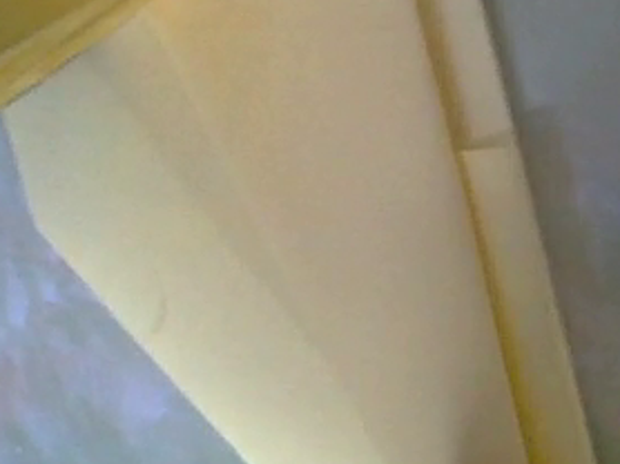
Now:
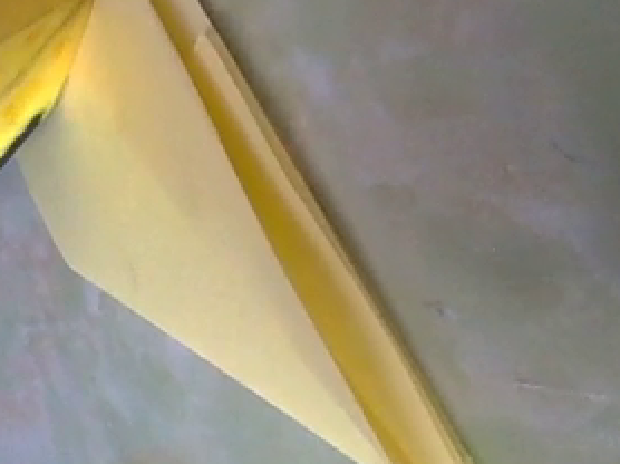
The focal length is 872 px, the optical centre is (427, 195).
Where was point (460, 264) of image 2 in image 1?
out of view
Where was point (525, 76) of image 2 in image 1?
out of view
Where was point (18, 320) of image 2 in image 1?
out of view
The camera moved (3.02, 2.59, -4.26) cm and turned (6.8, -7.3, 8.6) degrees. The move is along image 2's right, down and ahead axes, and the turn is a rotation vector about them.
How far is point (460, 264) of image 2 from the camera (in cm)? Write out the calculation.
Match in image 1: out of view, so can't triangulate
Depth ≈ 12.1 cm
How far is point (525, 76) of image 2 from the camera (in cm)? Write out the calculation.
Match in image 1: out of view, so can't triangulate
Depth ≈ 10.4 cm
